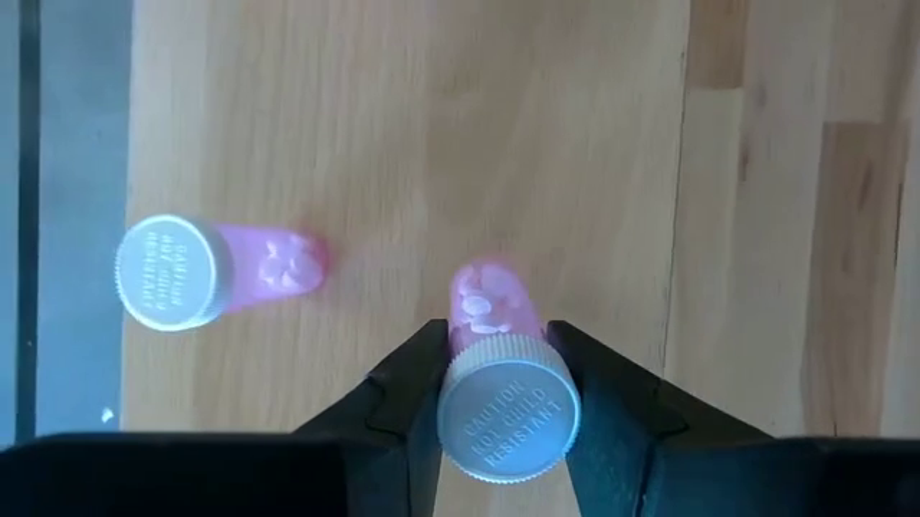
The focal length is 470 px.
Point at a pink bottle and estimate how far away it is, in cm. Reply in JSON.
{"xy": [199, 270], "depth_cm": 10.2}
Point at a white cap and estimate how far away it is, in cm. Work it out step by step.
Pixel: (509, 404)
Edge pixels: (508, 335), (508, 483)
Span in the image = 483 - 335 = 148 px
Physical span: about 2.5 cm
Depth = focal length * physical span / span in the image = 470 * 2.5 / 148 = 7.9 cm
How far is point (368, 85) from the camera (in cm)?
15.7
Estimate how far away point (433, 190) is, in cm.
15.6
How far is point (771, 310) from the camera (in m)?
0.277
